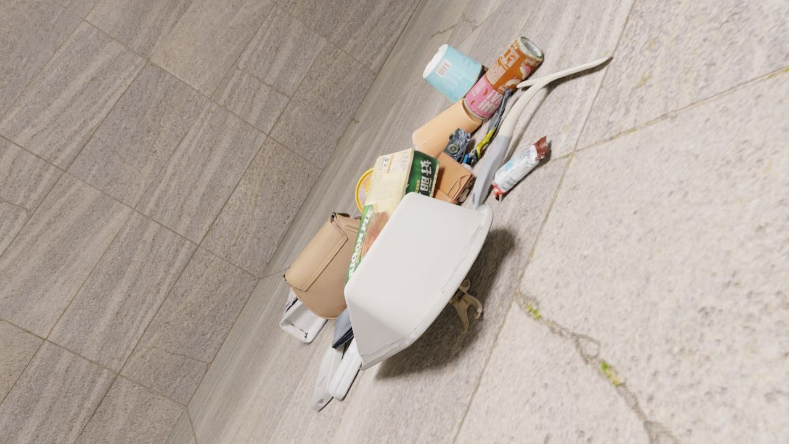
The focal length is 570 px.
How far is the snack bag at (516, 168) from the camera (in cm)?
75.1
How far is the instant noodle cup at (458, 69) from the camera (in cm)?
113.3
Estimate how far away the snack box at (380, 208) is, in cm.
92.3
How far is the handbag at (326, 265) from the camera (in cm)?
108.3
